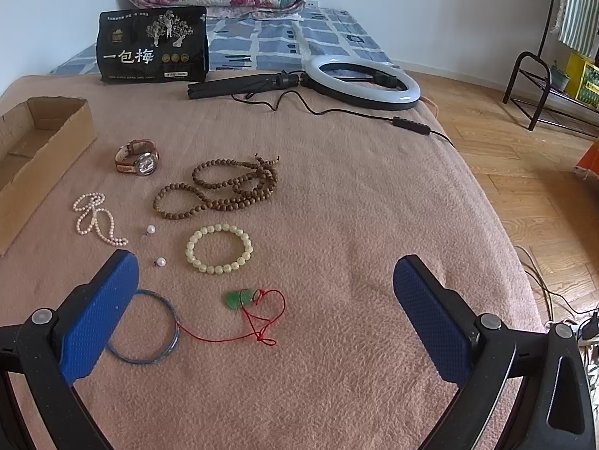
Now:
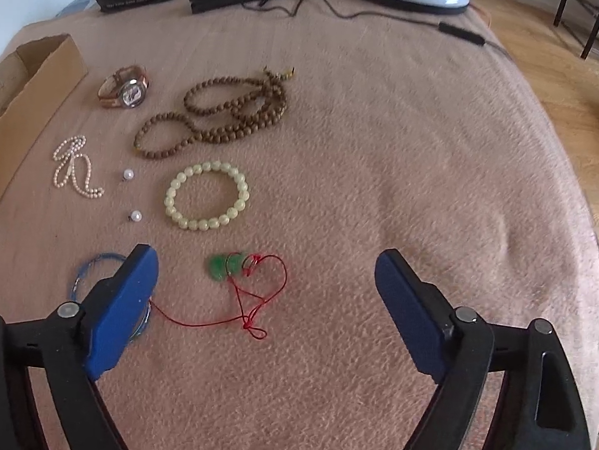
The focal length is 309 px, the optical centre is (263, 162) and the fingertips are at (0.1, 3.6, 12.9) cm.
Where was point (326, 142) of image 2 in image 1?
[306, 213]
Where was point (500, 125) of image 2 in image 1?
[438, 197]
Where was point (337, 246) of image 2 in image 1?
[319, 284]
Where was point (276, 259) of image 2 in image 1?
[276, 292]
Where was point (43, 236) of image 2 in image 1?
[69, 273]
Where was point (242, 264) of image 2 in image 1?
[252, 297]
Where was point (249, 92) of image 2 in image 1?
[246, 174]
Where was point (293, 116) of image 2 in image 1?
[280, 193]
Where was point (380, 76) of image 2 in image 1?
[344, 165]
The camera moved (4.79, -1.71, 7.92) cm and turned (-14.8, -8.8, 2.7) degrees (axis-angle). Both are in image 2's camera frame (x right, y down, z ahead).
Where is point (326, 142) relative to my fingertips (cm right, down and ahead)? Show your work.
Match in image 1: (306, 213)
Lens distortion: small
Without the rotation = (306, 213) rotated by (14.8, 8.8, -2.7) degrees = (356, 130)
Disparity in x = 356 - 326 = 30 px
Pixels from centre = 356 - 263 = 93 px
Depth = (focal length * move right - pixels from centre * move ahead) / disparity = (309 * 4.79 - 93 * 7.92) / 30 = (1480.11 - 736.56) / 30 = 743.55 / 30 = 24.8 cm
Right of the camera = (x - centre x) * depth / focal length = (326 - 263) * 24.8 / 309 = 5.1 cm
Down from the camera = (y - centre y) * depth / focal length = (142 - 162) * 24.8 / 309 = -1.6 cm
Offset = (right, down, depth) - fingertips = (5.1, -1.6, 24.8) - (0.1, 3.6, 12.9) = (5.0, -5.2, 11.9) cm
Between the fingers? no
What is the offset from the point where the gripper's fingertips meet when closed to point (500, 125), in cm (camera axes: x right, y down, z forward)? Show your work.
Match in image 1: (438, 197)
Lens distortion: too large to triangulate
Depth ≈ 23.6 cm
Right of the camera ≈ 23.3 cm
Down from the camera ≈ -3.7 cm
Offset = (right, down, depth) - fingertips = (23.3, -3.7, 23.6) - (0.1, 3.6, 12.9) = (23.2, -7.3, 10.7) cm
Between the fingers? no
